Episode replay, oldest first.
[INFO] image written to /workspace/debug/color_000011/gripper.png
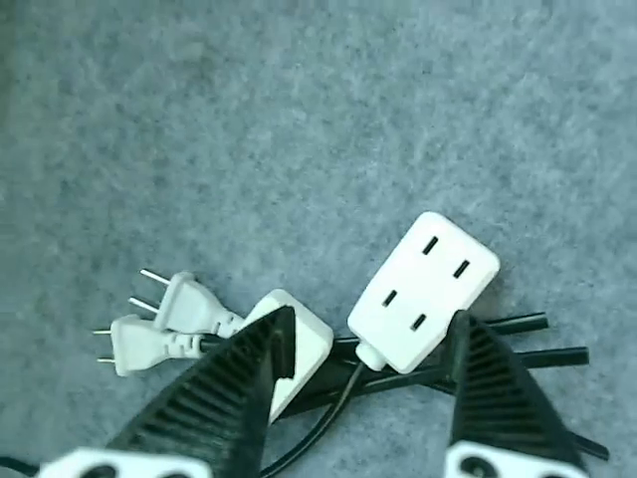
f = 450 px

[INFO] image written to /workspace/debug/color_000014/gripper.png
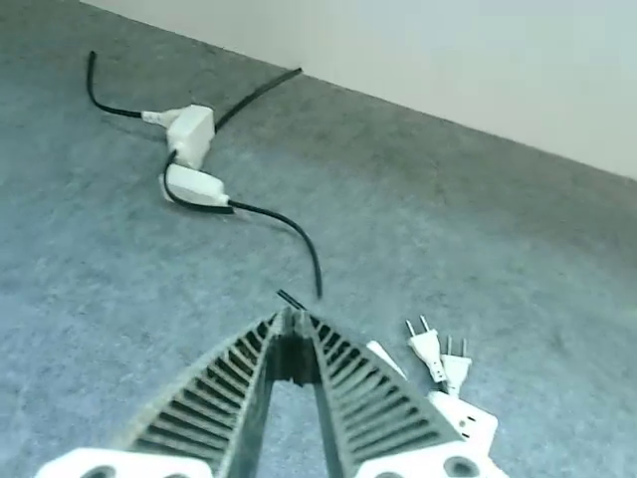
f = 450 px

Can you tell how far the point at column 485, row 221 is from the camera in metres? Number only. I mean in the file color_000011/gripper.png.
0.166
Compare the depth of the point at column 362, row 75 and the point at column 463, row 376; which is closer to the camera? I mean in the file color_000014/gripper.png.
point at column 463, row 376
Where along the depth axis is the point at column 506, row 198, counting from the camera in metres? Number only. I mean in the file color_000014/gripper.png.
0.432
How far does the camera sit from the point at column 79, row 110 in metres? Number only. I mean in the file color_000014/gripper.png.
0.423
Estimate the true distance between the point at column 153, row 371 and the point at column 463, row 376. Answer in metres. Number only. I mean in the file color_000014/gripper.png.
0.234
